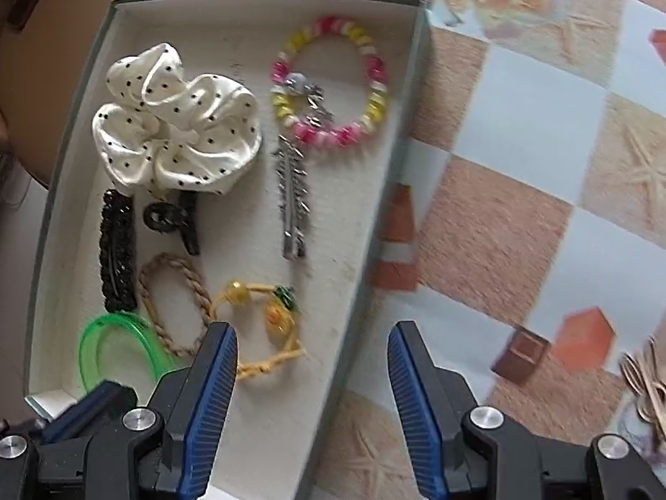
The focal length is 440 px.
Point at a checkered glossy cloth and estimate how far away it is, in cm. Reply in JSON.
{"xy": [628, 159], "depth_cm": 16.8}
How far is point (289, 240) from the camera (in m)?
0.210
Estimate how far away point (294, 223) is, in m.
0.212
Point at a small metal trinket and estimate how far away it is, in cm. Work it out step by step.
Location: (291, 172)
Edges: (288, 139), (297, 257)
Apparent size = sqrt((297 - 288)^2 + (257 - 139)^2) = 118 px
Physical size ≈ 5.8 cm
Distance from the camera = focal length * physical size / apparent size = 440 * 5.8 / 118 = 21.6 cm
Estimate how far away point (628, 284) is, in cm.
16.4
